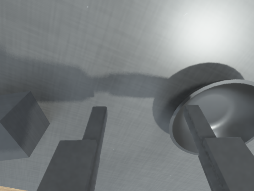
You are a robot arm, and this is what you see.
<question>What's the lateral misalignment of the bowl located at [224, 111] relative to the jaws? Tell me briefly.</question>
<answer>For the bowl: 8.3 centimeters right.</answer>
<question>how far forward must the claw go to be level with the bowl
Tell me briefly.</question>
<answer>That'd be 2.0 centimeters.</answer>
